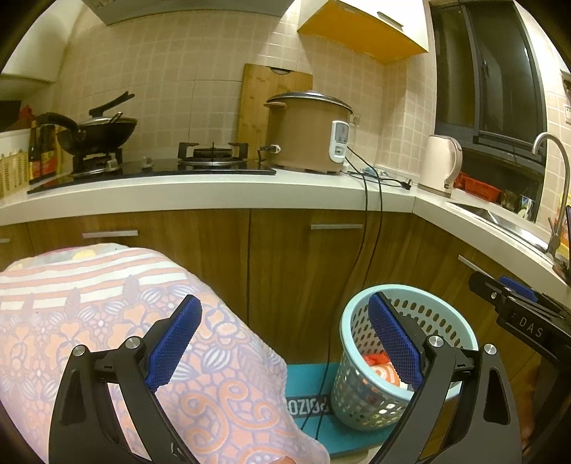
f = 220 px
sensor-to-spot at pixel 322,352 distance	71.9 centimetres.
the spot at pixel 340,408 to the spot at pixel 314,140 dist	64.8 centimetres.
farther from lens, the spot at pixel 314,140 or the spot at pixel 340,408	The spot at pixel 314,140.
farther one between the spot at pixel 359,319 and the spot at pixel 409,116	The spot at pixel 409,116.
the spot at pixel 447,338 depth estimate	32.1 centimetres.
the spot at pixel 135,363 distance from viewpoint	5.3 centimetres.
